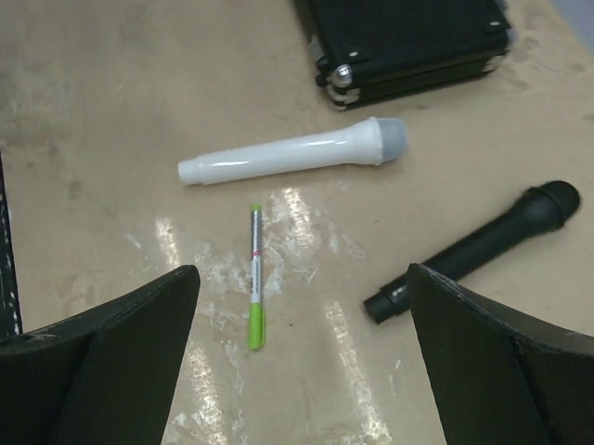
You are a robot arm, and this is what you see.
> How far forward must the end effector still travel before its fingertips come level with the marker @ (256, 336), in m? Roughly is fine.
0.06 m
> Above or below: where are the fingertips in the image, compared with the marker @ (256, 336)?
above
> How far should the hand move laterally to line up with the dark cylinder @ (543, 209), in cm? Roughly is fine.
22 cm right
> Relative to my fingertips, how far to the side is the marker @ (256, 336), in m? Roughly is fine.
0.04 m left
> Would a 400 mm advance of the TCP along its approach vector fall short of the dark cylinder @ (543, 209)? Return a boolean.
false
